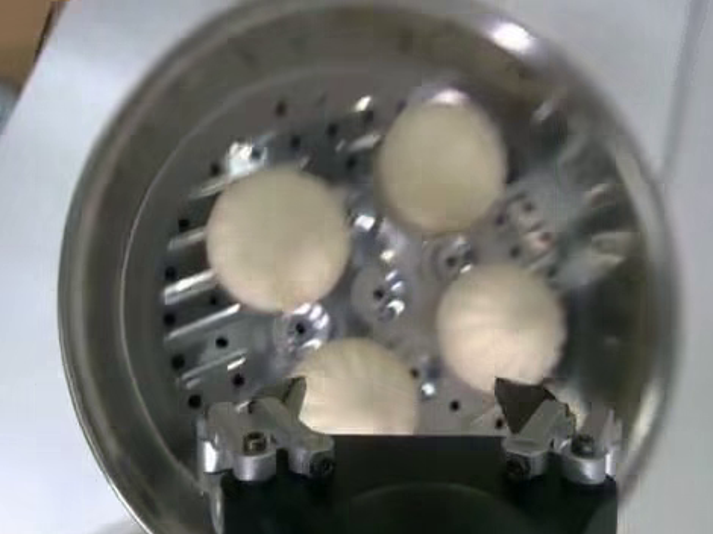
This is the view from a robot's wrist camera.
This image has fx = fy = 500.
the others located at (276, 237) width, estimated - 7.4 cm
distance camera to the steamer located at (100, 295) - 22.8 cm
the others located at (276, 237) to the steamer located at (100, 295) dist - 8.5 cm
